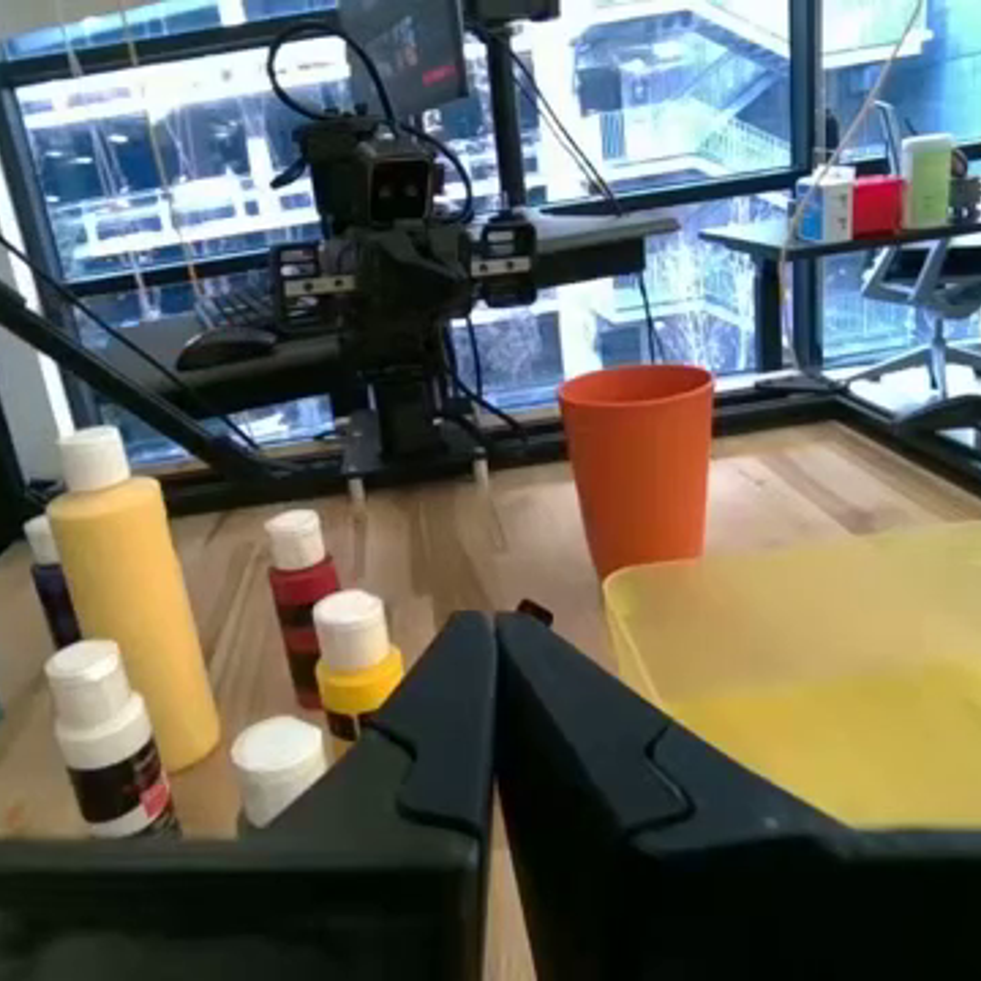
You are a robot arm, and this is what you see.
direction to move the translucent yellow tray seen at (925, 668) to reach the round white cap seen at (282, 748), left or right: left
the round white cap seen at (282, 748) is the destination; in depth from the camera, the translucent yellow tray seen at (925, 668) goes closer
